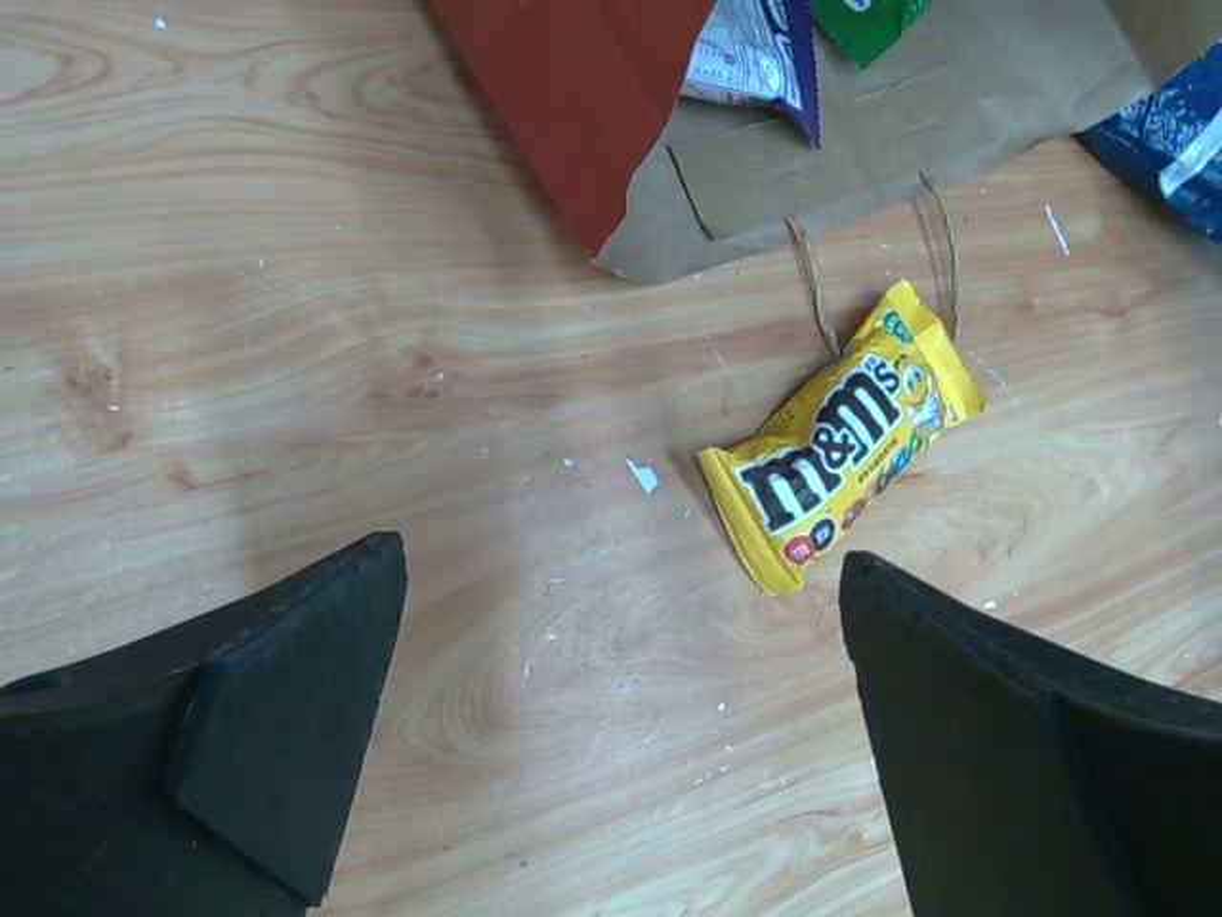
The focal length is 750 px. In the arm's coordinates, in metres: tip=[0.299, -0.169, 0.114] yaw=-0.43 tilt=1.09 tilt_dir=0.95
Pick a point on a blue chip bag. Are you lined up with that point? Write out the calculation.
Blue chip bag: pixel (1159, 144)
Where the gripper would land if it went straight down: (511, 574)
Offset right in the picture ~ 0.296 m
Offset up in the picture ~ 0.213 m
Picture right, in the arm's axes = (cos(yaw), sin(yaw)) = (cos(-0.43), sin(-0.43)) = (0.909, -0.417)
Picture up, in the arm's axes = (-sin(yaw), cos(yaw)) = (0.417, 0.909)
Move = offset right * picture right + offset up * picture up = 0.296 * (0.909, -0.417) + 0.213 * (0.417, 0.909) = (0.358, 0.070) m
Target = tip + move = (0.299, -0.169) + (0.358, 0.070) = (0.657, -0.099) m
Distance to move = sqrt(0.358**2 + 0.070**2) = 0.365 m
Lined up (within 0.02 m)? 0.365 >= 0.02, so no
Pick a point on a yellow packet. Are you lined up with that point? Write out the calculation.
Yellow packet: pixel (791, 488)
Where the gripper would land if it went straight down: (511, 574)
Offset right in the picture ~ 0.088 m
Offset up in the picture ~ 0.031 m
Picture right, in the arm's axes = (cos(yaw), sin(yaw)) = (cos(-0.43), sin(-0.43)) = (0.909, -0.417)
Picture up, in the arm's axes = (-sin(yaw), cos(yaw)) = (0.417, 0.909)
Move = offset right * picture right + offset up * picture up = 0.088 * (0.909, -0.417) + 0.031 * (0.417, 0.909) = (0.093, -0.009) m
Target = tip + move = (0.299, -0.169) + (0.093, -0.009) = (0.392, -0.178) m
Distance to move = sqrt(0.093**2 + (-0.009)**2) = 0.093 m
Lined up (within 0.02 m)? 0.093 >= 0.02, so no
